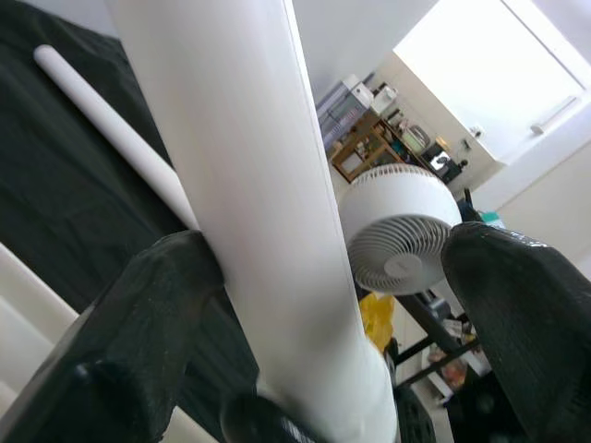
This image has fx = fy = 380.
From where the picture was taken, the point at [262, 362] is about 0.102 m away.
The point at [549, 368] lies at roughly 0.064 m from the camera.
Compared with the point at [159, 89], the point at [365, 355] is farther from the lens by 0.036 m.
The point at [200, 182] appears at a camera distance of 0.080 m.
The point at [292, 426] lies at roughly 0.100 m from the camera.
